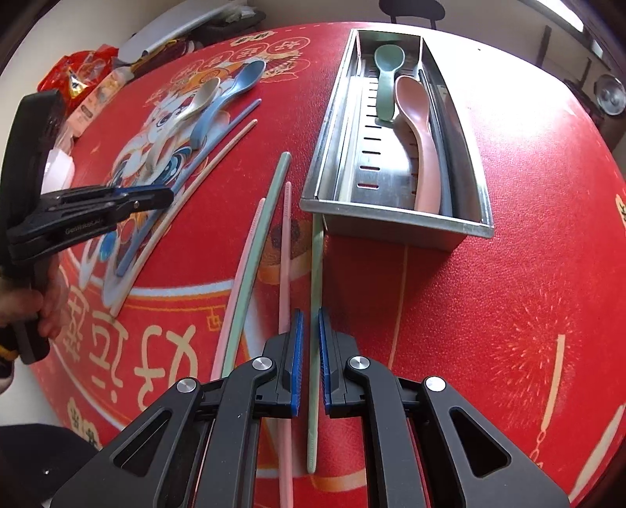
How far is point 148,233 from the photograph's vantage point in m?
0.183

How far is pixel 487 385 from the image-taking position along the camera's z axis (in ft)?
0.325

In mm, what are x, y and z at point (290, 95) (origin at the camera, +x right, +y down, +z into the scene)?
(-19, -173, 211)

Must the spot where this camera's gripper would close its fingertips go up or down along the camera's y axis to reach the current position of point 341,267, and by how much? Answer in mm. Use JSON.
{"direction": "up", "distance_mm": 32}

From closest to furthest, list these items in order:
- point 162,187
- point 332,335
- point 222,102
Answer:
1. point 332,335
2. point 162,187
3. point 222,102

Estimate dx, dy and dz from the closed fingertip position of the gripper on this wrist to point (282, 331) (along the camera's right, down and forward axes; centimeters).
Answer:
(-1.6, 0.4, 0.4)

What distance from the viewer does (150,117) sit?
277 mm

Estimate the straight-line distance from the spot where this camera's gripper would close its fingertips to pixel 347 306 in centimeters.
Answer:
2.3

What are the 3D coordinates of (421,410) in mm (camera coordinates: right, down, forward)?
(36, 48, 60)

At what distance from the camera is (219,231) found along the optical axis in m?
0.167

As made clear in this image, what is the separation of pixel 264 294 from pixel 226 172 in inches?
4.42

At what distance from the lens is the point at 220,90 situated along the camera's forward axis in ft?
0.816

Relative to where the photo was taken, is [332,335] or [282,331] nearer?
[332,335]

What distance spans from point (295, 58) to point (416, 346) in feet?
1.181

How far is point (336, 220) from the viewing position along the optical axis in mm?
127

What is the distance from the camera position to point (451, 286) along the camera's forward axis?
0.124m

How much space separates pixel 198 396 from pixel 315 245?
0.346 ft

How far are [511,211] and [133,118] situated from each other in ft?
1.822

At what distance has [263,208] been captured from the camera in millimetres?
159

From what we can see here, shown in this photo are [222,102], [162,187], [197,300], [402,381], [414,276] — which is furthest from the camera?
[222,102]

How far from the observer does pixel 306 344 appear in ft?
0.430

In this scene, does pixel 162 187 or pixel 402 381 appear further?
pixel 162 187

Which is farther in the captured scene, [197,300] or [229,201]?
[229,201]

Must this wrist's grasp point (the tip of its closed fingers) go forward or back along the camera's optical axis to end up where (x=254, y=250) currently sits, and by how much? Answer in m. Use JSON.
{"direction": "forward", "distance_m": 0.021}

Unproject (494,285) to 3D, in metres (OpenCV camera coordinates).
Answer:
(0.116, 0.016, 0.118)

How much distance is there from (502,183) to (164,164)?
12.68 inches

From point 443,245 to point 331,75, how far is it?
0.227 meters
